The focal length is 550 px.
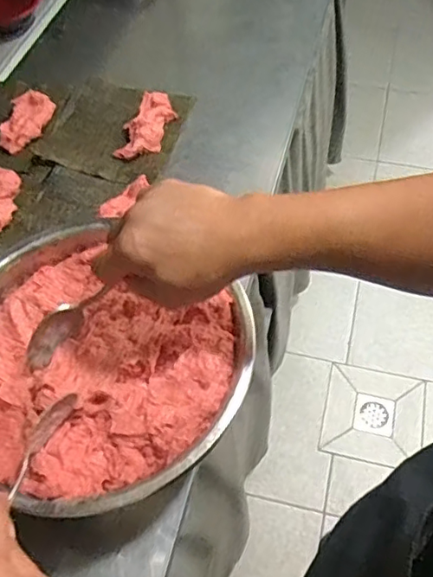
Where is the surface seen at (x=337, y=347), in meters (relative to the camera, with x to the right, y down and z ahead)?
(0.334, 0.163, 1.511)

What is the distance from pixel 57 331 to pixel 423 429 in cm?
113.6

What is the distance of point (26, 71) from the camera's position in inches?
36.29

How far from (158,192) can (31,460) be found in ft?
0.75

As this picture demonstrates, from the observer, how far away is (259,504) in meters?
1.29

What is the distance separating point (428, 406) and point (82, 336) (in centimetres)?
115.5

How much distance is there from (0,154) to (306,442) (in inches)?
38.15

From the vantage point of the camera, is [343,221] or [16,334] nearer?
[343,221]

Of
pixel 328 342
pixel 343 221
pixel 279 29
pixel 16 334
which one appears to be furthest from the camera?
pixel 328 342

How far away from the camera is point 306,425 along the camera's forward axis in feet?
4.61

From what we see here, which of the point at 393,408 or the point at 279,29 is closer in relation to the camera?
the point at 279,29

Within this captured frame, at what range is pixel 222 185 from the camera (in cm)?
79.0

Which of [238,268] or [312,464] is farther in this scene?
[312,464]

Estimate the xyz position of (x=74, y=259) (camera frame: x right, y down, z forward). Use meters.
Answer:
(-0.147, -0.031, 0.585)

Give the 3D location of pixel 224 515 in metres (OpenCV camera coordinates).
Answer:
(0.015, 0.396, 0.964)

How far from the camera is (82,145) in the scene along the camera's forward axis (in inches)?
32.28

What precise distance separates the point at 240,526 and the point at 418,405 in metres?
0.64

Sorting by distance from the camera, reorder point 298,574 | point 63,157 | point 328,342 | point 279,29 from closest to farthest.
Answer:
1. point 63,157
2. point 279,29
3. point 298,574
4. point 328,342

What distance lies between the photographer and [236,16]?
1037 mm

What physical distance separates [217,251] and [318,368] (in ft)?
3.75

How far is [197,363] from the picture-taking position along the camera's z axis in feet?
1.52

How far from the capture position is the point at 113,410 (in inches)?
17.75

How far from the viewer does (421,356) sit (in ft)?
4.88
